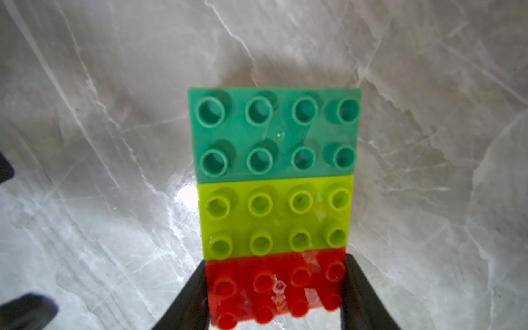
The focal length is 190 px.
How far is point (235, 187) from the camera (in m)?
0.070
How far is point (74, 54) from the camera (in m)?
0.094
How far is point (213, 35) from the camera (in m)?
0.095
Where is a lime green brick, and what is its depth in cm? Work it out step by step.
Position in the image: (263, 217)
Opposite edges: (200, 222), (350, 213)
Size in pixels = √((350 − 200)² + (222 − 213)²) = 150 px
Physical size ≈ 6.1 cm
Distance from the camera = focal length × physical size ÷ size in pixels = 190 × 6.1 ÷ 150 = 7.7 cm
